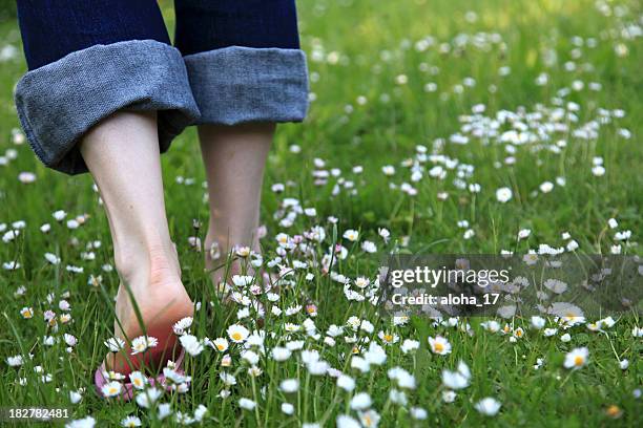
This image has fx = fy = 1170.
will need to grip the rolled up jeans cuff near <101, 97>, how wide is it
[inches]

7.1

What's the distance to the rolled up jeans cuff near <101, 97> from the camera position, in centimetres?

122.2

